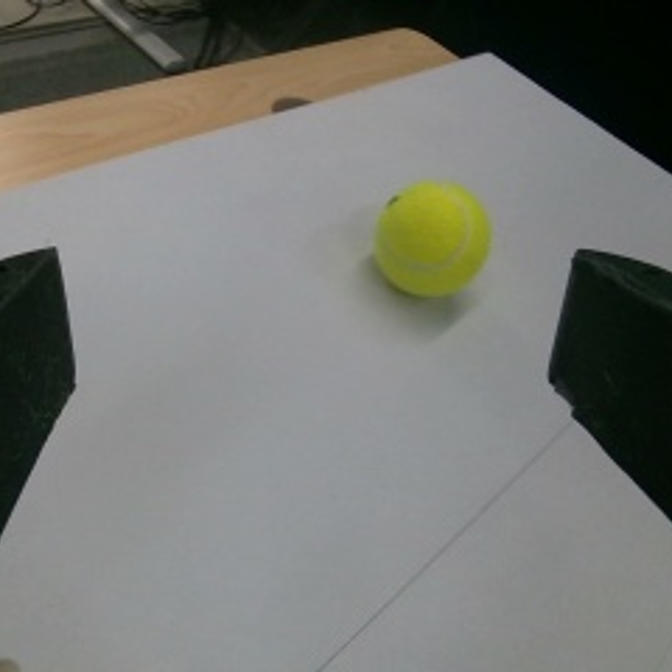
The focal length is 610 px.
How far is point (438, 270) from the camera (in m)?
0.331
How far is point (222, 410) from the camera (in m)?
0.292
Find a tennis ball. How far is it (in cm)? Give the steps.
Position in the image: (432, 239)
Endpoints: (376, 239), (488, 239)
Size in the image = 488 - 376 = 112 px
True size ~ 6.1 cm
Distance from the camera = focal length * true size / size in the image = 610 * 6.1 / 112 = 33.2 cm
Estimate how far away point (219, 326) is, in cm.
32.4
